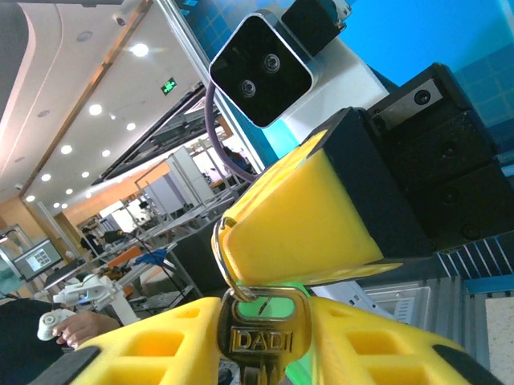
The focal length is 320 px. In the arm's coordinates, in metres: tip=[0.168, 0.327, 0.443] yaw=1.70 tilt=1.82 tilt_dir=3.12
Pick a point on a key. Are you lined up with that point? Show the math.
Key: pixel (259, 341)
Where the gripper would land if lowered vertically: (262, 312)
Offset right in the image ~ -0.001 m
Offset up in the image ~ -0.014 m
Image right, in the arm's axes = (cos(yaw), sin(yaw)) = (cos(1.70), sin(1.70)) = (-0.129, 0.992)
Image up, in the arm's axes = (-sin(yaw), cos(yaw)) = (-0.992, -0.129)
Move = offset right * image right + offset up * image up = -0.001 * (-0.129, 0.992) + (-0.014) * (-0.992, -0.129) = (0.014, 0.001) m
Goal = tip + move = (0.168, 0.327) + (0.014, 0.001) = (0.182, 0.328) m
Length of the move = sqrt(0.014**2 + 0.001**2) = 0.014 m
Lined up (within 0.02 m)? 0.014 < 0.02, so yes
